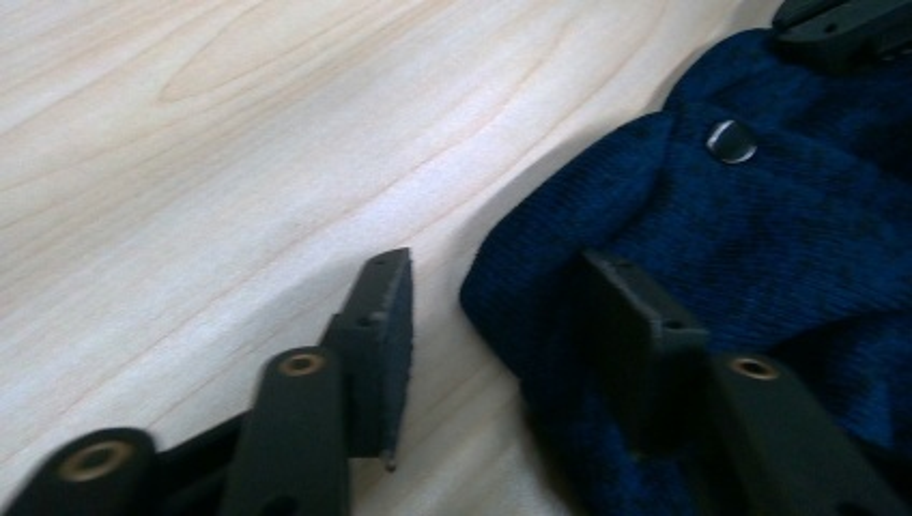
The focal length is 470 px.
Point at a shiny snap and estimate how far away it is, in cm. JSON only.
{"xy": [730, 142], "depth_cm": 10.6}
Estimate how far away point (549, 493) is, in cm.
10.8
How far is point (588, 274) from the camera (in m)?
0.090
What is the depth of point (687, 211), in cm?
9.9
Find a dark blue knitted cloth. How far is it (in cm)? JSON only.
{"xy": [771, 237], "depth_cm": 9.4}
